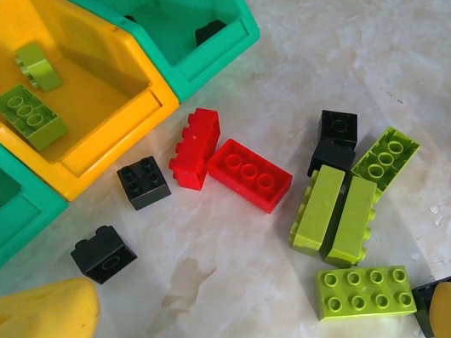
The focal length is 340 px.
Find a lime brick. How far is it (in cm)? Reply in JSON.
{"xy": [375, 292], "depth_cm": 22.7}
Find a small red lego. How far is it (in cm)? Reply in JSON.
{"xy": [239, 169], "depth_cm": 27.6}
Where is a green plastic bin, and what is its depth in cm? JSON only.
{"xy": [171, 2], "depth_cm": 38.0}
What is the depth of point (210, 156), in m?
0.296
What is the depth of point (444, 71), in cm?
36.7
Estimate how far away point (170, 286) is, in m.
0.245
